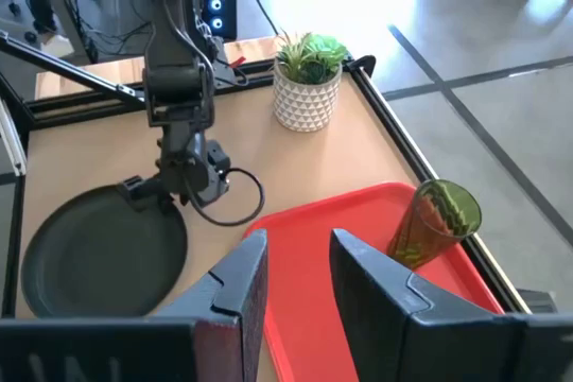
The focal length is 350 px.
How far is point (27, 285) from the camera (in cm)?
51.3
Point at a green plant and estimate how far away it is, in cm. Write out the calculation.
Position in the image: (310, 57)
Endpoints: (278, 54), (338, 63)
Size in pixels = sqrt((338 - 278)**2 + (63 - 54)**2) = 61 px
Physical size ~ 11.5 cm
Depth = focal length * physical size / size in pixels = 350 * 11.5 / 61 = 66.0 cm
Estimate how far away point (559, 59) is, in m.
2.42
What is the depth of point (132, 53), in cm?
200.1
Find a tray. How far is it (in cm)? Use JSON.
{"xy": [302, 324], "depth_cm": 52.5}
